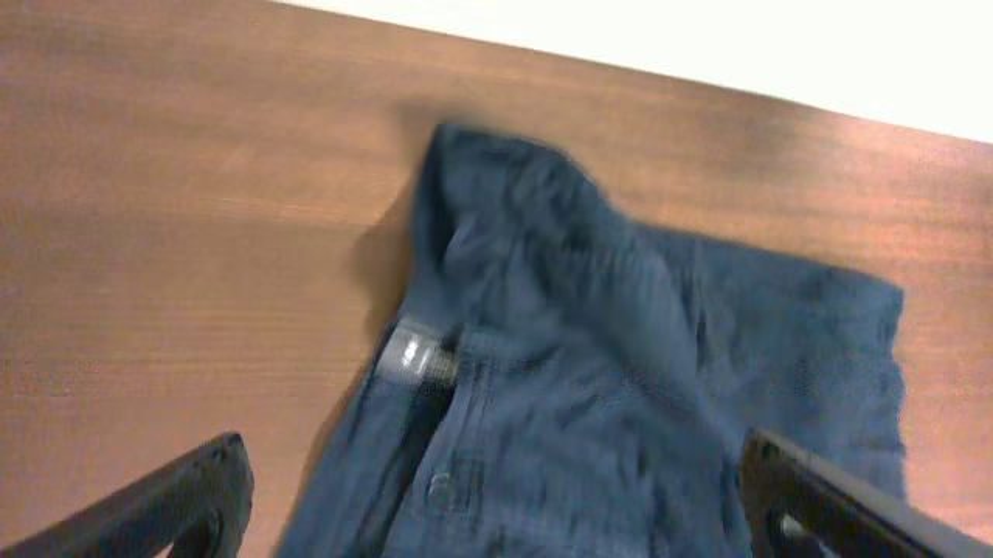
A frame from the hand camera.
fingertip-to-grey garment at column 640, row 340 distance ... 27.0 centimetres
